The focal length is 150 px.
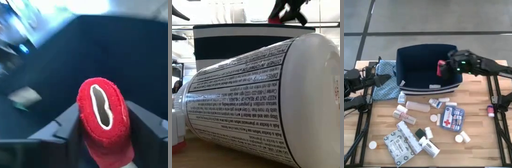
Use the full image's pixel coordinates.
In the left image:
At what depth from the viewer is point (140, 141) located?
0.259 feet

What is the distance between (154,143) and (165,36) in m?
0.246

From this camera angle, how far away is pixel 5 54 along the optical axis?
1.131 ft

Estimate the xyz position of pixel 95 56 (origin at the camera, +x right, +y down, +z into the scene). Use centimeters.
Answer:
(3.4, -7.7, 42.3)

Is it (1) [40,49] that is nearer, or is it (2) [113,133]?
(2) [113,133]

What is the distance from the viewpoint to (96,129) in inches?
3.17

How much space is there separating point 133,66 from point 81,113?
0.314 m

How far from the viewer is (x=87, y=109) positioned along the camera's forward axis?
0.086 meters

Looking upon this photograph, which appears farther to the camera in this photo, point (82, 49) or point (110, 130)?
point (82, 49)

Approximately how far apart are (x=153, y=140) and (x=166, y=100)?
0.340m

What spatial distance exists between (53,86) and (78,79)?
0.073 metres

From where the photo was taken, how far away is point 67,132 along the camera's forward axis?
0.208ft

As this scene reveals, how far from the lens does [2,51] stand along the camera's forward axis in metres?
0.344

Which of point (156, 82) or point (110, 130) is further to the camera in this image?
point (156, 82)

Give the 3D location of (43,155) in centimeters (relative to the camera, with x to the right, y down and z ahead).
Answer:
(-1.0, 1.8, 3.8)

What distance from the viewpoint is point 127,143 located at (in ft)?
0.276

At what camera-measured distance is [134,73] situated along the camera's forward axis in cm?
38.2

